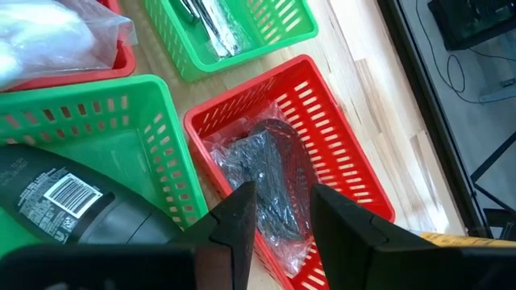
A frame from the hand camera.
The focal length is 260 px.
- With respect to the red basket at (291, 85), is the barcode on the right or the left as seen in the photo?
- left
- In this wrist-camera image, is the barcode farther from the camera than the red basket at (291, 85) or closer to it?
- closer
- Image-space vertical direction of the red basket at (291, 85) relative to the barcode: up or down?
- up
